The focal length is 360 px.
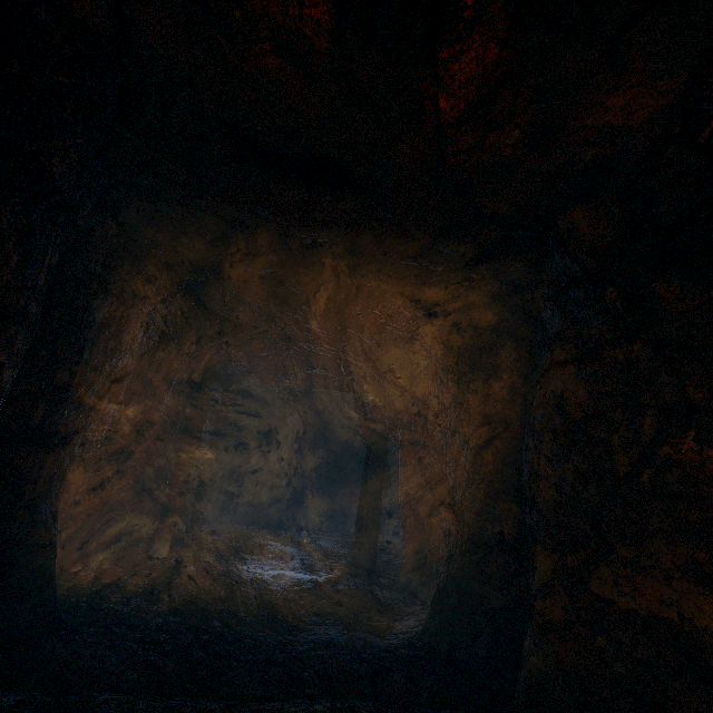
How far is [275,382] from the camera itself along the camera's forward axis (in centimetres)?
1158

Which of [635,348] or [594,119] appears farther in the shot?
[635,348]

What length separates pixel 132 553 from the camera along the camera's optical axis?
6.73 m

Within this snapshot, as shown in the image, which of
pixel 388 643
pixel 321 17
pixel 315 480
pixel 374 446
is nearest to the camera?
pixel 321 17

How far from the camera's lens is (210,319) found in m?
6.74

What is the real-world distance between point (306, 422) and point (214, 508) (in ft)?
13.4

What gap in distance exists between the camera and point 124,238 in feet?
15.0

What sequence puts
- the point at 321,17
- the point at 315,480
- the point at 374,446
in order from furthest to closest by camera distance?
1. the point at 315,480
2. the point at 374,446
3. the point at 321,17

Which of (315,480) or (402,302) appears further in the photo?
(315,480)

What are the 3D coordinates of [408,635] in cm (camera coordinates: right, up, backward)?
(64, -345, -440)

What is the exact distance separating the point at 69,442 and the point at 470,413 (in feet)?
16.5

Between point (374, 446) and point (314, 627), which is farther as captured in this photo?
point (374, 446)

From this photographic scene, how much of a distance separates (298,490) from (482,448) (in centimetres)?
930

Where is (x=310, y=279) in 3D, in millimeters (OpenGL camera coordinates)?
(-687, 1151, -5301)

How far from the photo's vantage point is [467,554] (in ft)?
14.1

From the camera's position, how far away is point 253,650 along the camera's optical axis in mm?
3746

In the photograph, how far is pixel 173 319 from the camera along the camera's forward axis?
630cm

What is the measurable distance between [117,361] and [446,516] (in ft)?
17.5

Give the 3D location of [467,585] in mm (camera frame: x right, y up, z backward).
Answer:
(1278, -2639, -4109)

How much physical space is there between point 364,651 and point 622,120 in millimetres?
5549

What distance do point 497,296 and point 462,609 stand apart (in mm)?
3894

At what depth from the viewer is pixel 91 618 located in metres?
3.87

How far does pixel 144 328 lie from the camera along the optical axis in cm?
557
